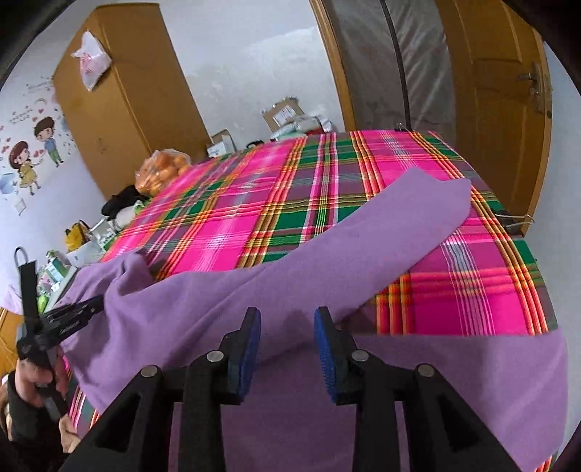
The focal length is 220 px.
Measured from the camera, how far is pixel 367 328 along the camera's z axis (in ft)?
0.495

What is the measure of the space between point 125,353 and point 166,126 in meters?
1.348

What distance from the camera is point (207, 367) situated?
0.068m

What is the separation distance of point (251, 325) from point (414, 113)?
1740 millimetres

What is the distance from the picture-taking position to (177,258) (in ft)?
0.942

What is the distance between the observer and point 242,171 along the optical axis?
18.14 inches

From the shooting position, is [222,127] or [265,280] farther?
[222,127]

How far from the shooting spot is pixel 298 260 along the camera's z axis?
19.9 centimetres

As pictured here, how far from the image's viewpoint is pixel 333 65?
891mm

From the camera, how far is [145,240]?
0.369m

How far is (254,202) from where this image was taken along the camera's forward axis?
334mm

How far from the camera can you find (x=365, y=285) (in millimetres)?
172

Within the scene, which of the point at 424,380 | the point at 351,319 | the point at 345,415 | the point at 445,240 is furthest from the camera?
the point at 445,240

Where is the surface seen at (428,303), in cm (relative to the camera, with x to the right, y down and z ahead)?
(11.0, 3.9, 14.7)

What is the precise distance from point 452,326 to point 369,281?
0.080m

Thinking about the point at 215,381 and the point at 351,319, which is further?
the point at 351,319

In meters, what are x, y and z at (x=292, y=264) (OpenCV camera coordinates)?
(0.004, 0.009, 0.196)

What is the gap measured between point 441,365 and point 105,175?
1863 millimetres

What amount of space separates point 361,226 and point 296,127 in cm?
104.6

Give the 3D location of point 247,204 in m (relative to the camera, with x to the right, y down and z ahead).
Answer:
(-0.064, -0.078, 0.336)

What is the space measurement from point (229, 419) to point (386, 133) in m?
0.595

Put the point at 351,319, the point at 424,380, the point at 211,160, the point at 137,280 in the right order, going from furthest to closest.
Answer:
the point at 211,160 > the point at 137,280 > the point at 351,319 > the point at 424,380

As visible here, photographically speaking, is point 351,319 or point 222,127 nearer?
point 351,319
